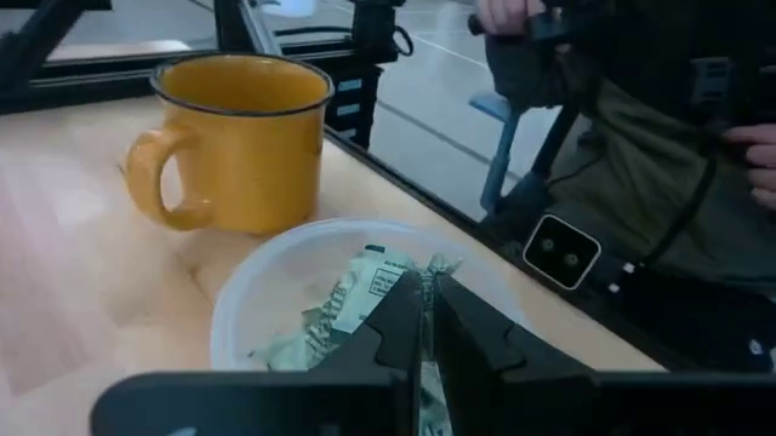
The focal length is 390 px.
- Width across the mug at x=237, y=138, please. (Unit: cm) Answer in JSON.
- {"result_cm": 10}
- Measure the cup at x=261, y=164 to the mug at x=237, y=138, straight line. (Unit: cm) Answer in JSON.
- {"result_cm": 2}
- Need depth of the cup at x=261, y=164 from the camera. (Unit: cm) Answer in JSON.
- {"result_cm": 24}
